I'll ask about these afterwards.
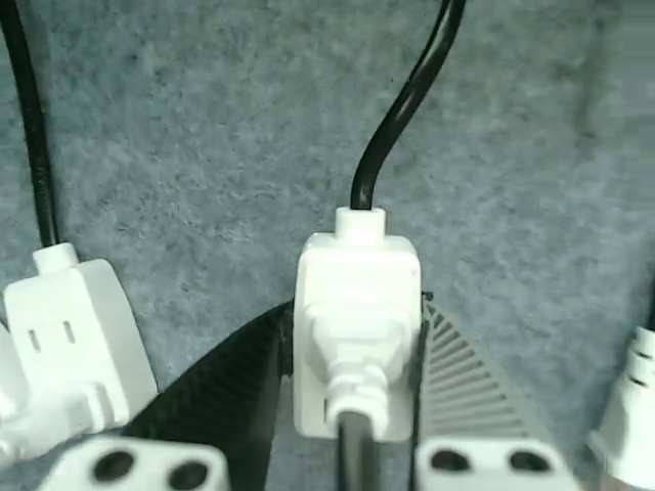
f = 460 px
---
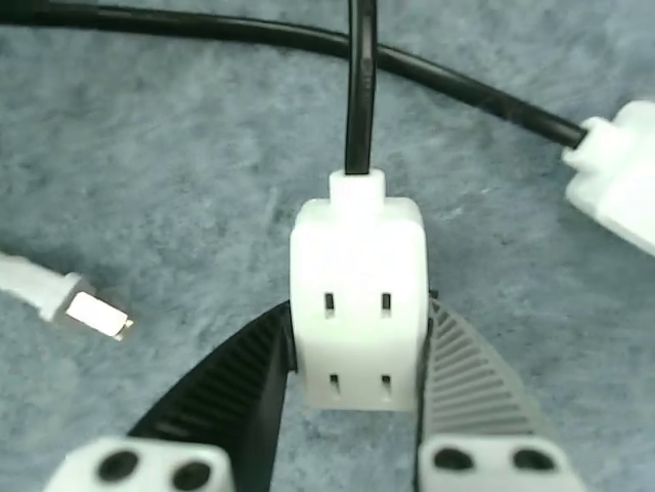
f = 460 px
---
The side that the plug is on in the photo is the right.
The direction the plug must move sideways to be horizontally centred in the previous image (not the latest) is right.
